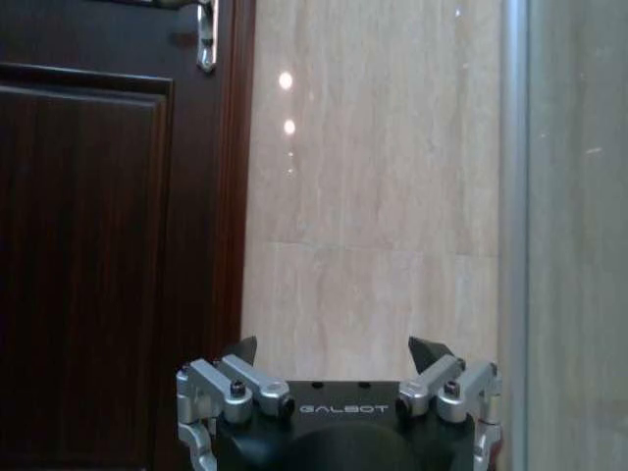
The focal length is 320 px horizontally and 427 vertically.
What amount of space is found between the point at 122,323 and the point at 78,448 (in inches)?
8.17

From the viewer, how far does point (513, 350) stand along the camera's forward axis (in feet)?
1.898

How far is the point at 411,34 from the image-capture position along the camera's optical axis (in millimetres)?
649

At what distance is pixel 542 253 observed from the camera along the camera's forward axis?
0.623 meters

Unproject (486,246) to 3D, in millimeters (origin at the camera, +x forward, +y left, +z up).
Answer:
(635, -335, -11)

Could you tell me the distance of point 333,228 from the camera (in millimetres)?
612

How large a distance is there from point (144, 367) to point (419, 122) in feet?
2.246

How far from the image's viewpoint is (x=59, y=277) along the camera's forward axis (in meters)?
0.662

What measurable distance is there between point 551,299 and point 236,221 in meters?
0.624

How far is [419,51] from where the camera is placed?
2.129 ft

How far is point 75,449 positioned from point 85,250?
30.8 centimetres

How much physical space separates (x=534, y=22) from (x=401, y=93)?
0.289 m

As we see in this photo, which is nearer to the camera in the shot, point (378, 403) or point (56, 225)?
point (378, 403)

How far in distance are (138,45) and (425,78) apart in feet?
2.036

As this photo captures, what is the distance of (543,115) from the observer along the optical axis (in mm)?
643

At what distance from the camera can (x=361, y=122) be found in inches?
24.78

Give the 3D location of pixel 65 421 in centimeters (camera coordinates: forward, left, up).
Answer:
(65.0, 52.3, -28.2)

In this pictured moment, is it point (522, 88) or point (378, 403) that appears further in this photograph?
point (522, 88)

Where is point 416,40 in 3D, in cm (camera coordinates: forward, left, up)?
(65.0, -20.0, 30.4)

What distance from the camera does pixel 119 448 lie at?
0.656 metres
